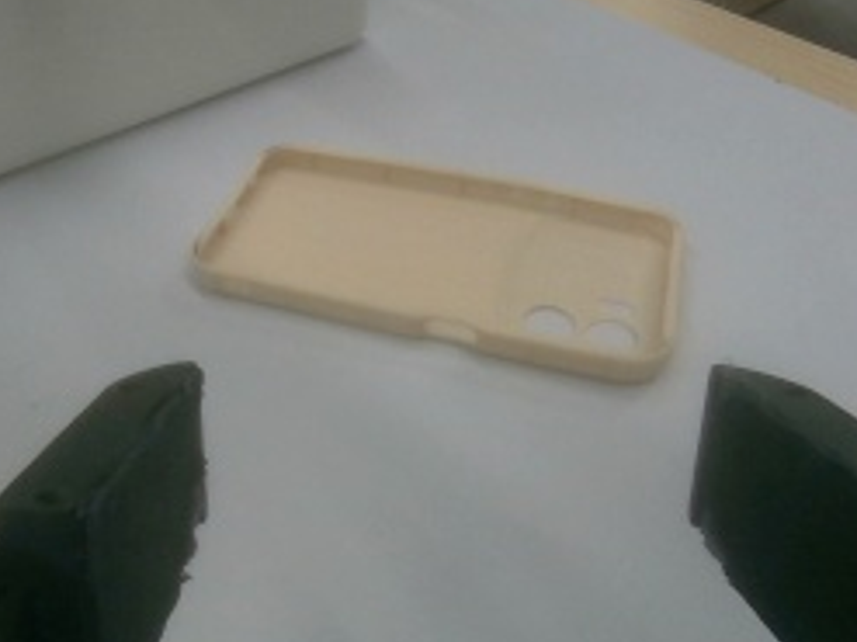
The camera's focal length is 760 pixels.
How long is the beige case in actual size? 6.6 inches
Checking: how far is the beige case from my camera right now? 10.9 inches
